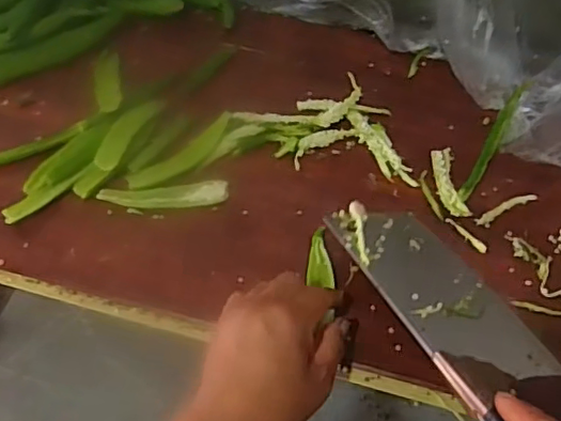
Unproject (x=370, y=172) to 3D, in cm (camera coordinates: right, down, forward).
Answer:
(8.1, -3.4, 54.5)

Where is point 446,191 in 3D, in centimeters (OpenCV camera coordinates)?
(14.7, -1.7, 53.3)

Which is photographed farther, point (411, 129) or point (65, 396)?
point (65, 396)

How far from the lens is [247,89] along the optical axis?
605 millimetres

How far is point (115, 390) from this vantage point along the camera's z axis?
123.7cm

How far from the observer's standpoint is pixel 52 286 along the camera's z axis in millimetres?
489

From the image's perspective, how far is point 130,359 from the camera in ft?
4.179

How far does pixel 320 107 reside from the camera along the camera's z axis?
0.592 metres

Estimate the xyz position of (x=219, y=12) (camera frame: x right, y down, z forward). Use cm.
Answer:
(-6.9, -22.4, 69.0)

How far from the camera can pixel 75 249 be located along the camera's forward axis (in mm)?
503

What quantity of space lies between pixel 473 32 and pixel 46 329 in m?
1.081

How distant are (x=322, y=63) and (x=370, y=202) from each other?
18.7cm

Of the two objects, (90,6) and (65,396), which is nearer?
(90,6)

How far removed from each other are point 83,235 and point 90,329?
33.61 inches

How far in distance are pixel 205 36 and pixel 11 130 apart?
22.0 centimetres

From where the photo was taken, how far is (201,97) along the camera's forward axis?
23.47 inches

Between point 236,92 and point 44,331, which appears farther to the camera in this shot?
point 44,331

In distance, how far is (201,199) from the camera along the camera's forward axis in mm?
523

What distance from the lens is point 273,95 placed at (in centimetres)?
60.0

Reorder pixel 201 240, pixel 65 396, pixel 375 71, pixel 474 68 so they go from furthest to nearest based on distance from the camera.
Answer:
pixel 65 396, pixel 375 71, pixel 474 68, pixel 201 240

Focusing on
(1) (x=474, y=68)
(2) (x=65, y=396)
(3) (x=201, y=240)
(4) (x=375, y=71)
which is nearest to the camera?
(3) (x=201, y=240)

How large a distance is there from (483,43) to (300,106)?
180 mm

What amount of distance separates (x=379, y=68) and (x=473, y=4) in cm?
12.5
